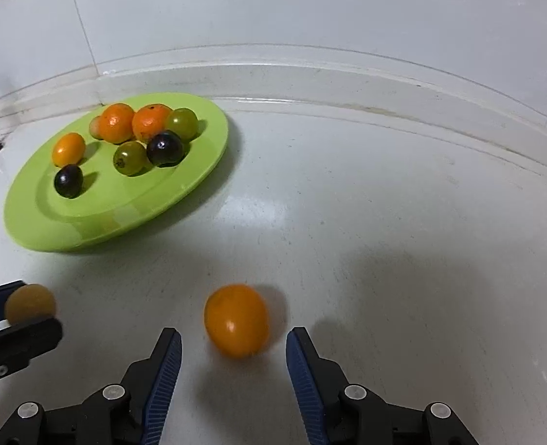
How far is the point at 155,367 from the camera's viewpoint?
0.267 ft

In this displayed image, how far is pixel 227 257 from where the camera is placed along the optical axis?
0.579 ft

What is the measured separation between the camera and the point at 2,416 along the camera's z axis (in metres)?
0.094

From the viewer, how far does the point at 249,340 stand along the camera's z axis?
0.399 ft

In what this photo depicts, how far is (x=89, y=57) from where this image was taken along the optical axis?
297mm

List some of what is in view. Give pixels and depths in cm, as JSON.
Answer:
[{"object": "little orange fruit", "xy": [237, 326], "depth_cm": 12.2}]

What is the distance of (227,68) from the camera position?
29.2 cm

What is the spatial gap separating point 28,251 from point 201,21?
280 millimetres

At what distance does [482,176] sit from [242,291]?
25.4 cm

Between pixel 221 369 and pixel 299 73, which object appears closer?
pixel 221 369

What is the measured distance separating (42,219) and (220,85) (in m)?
0.228

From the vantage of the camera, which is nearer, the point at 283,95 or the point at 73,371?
the point at 73,371

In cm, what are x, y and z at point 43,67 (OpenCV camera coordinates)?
(-32.4, -24.4, 30.3)

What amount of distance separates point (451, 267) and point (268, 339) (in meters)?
0.128

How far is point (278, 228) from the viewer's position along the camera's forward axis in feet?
0.628

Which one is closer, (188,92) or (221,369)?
(221,369)

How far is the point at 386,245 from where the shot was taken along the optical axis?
18.3 cm

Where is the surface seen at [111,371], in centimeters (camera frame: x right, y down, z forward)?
(-8.4, 7.7, 12.6)
